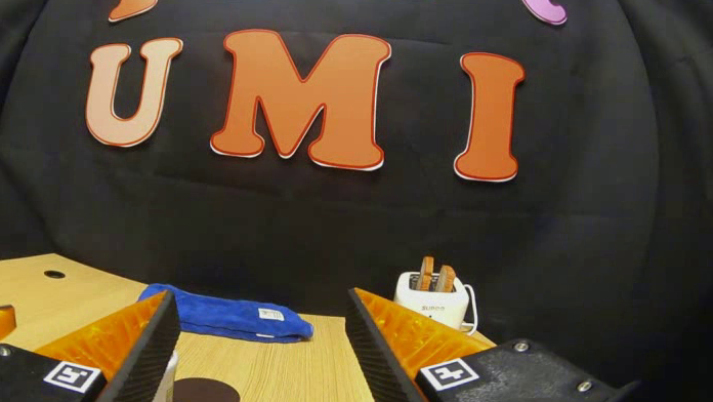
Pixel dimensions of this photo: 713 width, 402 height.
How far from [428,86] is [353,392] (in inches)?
24.04

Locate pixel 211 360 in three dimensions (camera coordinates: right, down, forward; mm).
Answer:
(-204, 303, 437)

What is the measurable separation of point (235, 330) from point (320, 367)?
6.70 inches

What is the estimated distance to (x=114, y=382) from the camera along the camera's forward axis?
0.06 metres

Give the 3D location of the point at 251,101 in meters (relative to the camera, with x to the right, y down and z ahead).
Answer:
(-0.200, -0.221, 0.586)

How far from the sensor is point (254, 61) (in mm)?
581

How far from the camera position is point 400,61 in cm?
59.5

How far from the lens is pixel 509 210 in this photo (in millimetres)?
623

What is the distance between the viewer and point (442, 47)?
0.60m

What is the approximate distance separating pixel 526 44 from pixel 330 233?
635 mm

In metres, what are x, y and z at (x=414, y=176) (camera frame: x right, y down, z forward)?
(0.110, -0.048, 0.612)

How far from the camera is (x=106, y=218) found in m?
0.59

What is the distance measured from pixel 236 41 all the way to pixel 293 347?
69.6cm

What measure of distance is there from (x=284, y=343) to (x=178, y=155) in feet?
1.55

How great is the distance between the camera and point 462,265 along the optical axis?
63.3 cm

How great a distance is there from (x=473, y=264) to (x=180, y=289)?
613 mm

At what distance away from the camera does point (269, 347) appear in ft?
1.70

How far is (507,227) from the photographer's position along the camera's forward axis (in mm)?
626
